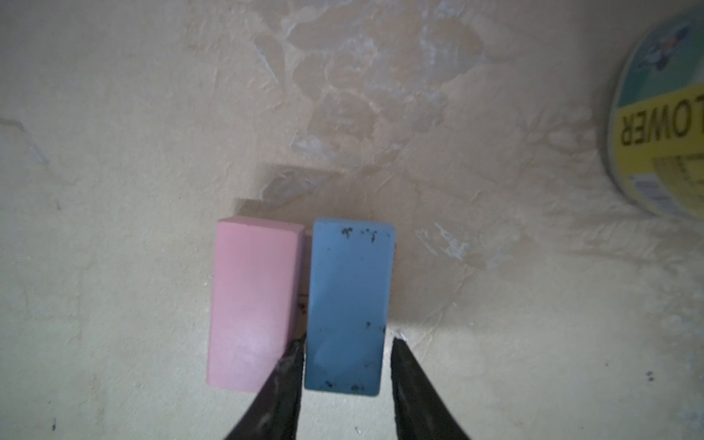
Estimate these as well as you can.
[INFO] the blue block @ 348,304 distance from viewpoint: 0.09 metres.
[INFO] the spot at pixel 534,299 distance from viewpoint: 0.12 metres.
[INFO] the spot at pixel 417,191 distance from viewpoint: 0.11 metres.
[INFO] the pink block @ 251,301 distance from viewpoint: 0.09 metres.
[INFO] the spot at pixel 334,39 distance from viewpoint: 0.11 metres.
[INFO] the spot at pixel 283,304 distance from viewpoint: 0.09 metres.
